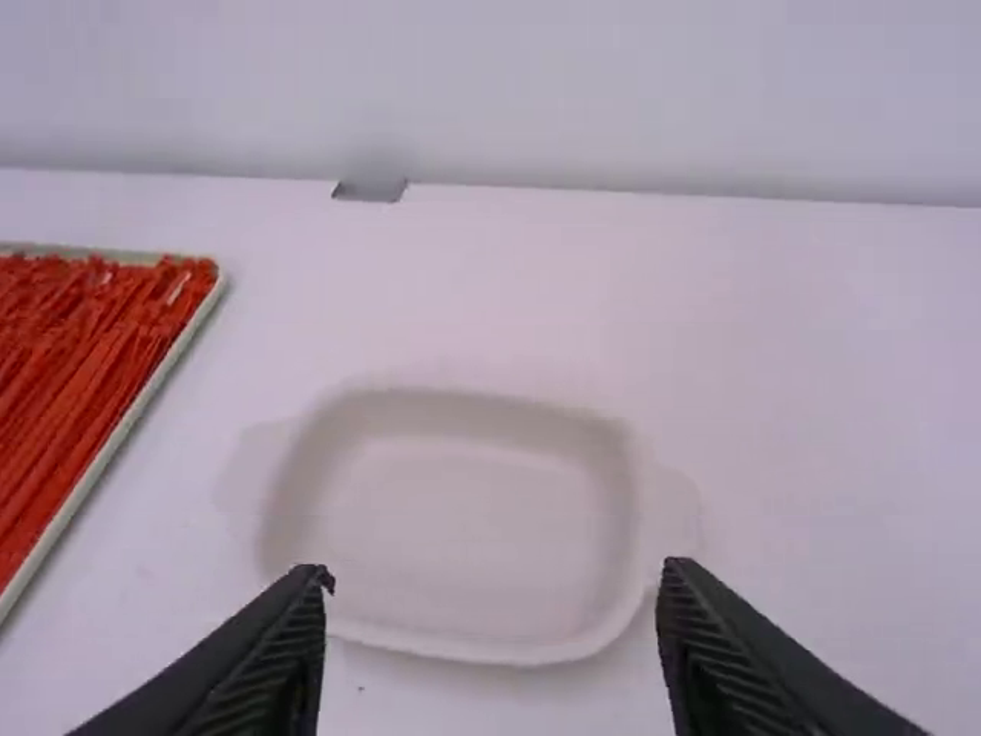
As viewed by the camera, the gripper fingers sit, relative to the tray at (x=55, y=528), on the right.
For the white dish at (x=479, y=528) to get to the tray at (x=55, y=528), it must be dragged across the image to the left.
